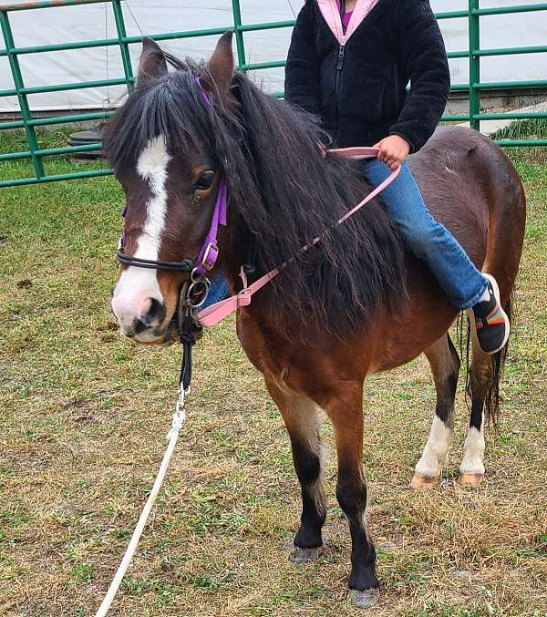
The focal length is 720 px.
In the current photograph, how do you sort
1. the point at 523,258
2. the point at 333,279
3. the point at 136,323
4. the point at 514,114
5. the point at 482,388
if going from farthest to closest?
the point at 514,114, the point at 523,258, the point at 482,388, the point at 333,279, the point at 136,323

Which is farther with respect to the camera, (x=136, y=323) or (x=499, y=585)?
(x=499, y=585)

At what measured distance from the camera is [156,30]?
32.4ft

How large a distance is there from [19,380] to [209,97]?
320cm

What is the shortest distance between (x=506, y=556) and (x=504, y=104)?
834cm

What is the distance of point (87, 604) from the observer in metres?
2.71

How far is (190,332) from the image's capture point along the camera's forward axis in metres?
2.07

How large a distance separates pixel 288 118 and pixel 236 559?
5.69 feet

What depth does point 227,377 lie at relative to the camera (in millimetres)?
4430

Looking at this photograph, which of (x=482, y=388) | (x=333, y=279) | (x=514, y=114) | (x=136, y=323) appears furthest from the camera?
(x=514, y=114)

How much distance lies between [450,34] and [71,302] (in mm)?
6469

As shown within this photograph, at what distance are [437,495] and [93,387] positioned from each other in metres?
2.27

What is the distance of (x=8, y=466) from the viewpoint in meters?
3.69

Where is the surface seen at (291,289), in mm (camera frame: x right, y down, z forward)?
(56, -60, 2266)

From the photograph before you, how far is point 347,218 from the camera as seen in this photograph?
7.88ft

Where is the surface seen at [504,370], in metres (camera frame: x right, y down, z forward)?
(1.35, 0.36, 4.22)

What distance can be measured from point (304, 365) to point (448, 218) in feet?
3.34

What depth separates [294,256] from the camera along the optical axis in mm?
2223

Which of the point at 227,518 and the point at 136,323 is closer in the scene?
the point at 136,323

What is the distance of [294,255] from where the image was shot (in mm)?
2219

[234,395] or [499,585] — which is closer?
[499,585]

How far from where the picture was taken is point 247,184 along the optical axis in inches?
79.0

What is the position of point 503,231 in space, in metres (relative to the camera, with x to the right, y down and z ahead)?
(1.08, -0.36, 3.37)
